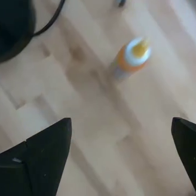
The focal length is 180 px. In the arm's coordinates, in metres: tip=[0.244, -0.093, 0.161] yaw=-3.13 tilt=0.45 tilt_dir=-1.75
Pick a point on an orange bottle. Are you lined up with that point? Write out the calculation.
Orange bottle: pixel (130, 57)
Spot straight below the gripper: (105, 119)
Error right in the picture ≈ 0.020 m
Error up in the picture ≈ 0.071 m
Picture right, in the arm's axes = (cos(yaw), sin(yaw)) = (cos(-3.13), sin(-3.13)) = (-1.000, -0.012)
Picture up, in the arm's axes = (-sin(yaw), cos(yaw)) = (0.012, -1.000)
Move = error right × picture right + error up × picture up = 0.020 × (-1.000, -0.012) + 0.071 × (0.012, -1.000) = (-0.019, -0.071) m
New position = tip + move = (0.244, -0.093) + (-0.019, -0.071) = (0.225, -0.164) m
Length of the move = √((-0.019)² + (-0.071)²) = 0.073 m
Lined up (within 0.02 m)? 0.073 ≥ 0.02, so no
